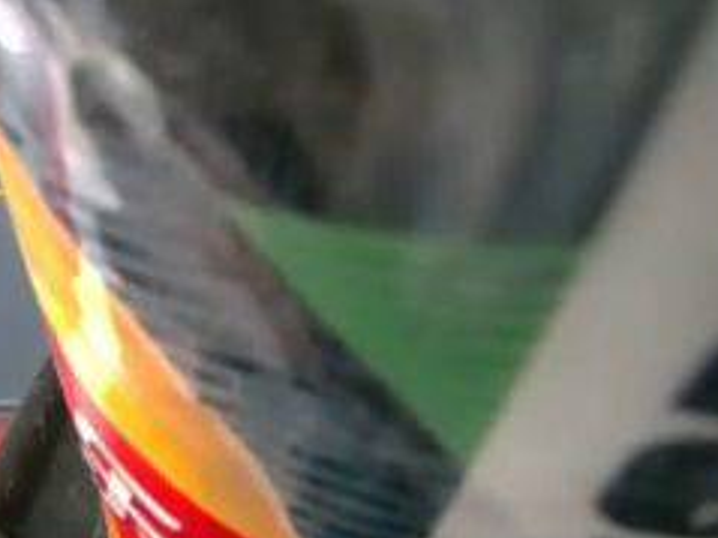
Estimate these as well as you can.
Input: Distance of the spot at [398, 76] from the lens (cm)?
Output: Depth: 3.6 centimetres.
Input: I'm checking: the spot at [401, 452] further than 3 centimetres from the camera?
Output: Yes.
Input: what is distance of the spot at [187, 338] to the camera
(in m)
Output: Roughly 0.045 metres.
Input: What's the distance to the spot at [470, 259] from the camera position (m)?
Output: 0.040 metres, roughly.
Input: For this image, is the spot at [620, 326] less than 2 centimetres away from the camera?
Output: No.
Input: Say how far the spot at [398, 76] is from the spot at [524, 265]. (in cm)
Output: Roughly 0.9 centimetres in a straight line.
